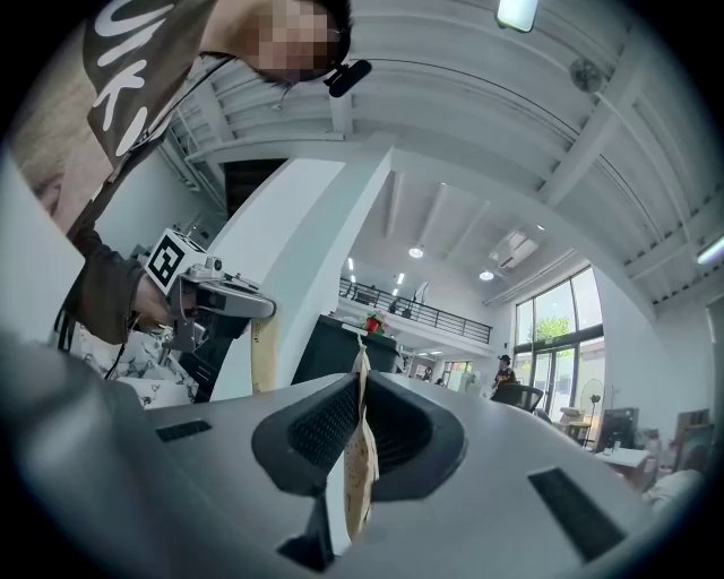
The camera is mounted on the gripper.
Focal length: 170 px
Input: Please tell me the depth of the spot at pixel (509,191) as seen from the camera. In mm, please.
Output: about 1029 mm
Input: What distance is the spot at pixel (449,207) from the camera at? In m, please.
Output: about 4.961 m
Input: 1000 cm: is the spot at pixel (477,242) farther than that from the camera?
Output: no
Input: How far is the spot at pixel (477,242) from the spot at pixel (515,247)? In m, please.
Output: about 1.429 m
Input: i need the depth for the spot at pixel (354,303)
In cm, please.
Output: about 704.5 cm
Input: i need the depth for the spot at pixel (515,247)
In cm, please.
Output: about 420.5 cm
